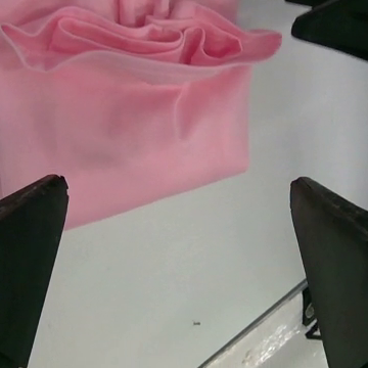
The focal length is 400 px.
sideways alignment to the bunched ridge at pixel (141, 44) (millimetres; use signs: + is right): -29
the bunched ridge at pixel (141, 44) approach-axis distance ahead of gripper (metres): 0.13
